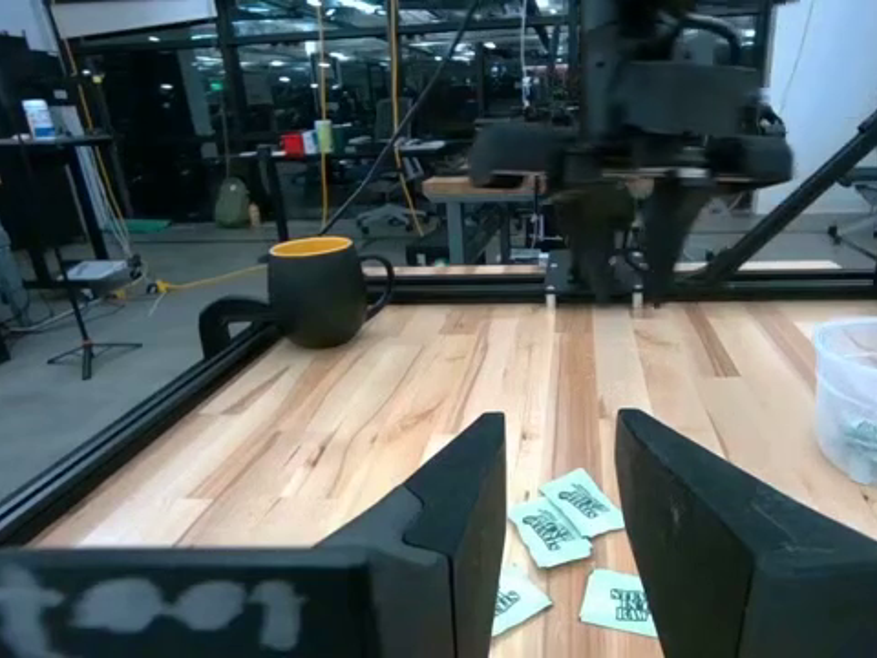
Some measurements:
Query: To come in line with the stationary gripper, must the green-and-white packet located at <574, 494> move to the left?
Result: yes
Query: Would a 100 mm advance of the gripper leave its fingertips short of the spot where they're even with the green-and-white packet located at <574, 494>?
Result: yes
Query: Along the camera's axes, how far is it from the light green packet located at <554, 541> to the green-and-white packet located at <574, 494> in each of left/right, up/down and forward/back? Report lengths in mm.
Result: 16 to the right, 17 up, 41 forward
